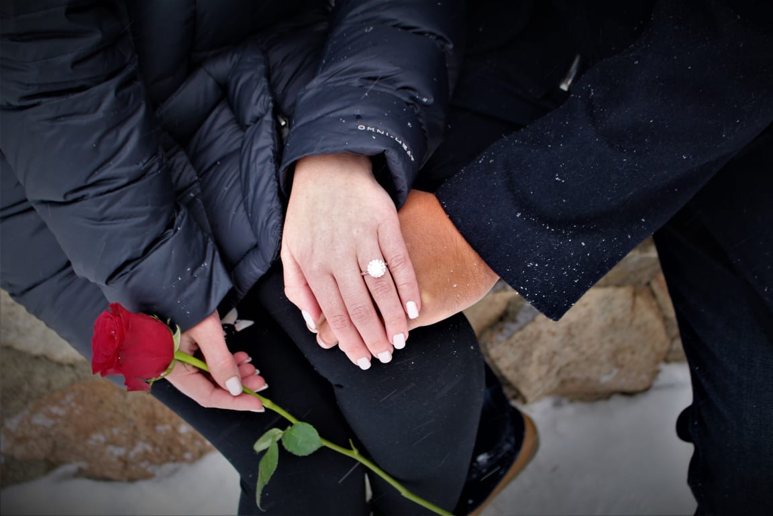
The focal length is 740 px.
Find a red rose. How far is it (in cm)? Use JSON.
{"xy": [131, 347], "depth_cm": 51.6}
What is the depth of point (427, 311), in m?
0.586
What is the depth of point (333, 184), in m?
0.575
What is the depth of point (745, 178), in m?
0.639
